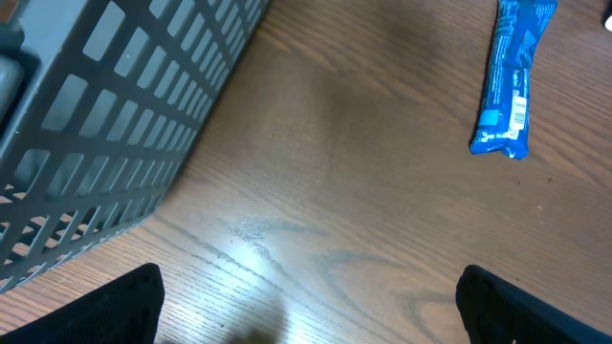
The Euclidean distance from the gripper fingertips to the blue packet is 420 mm.
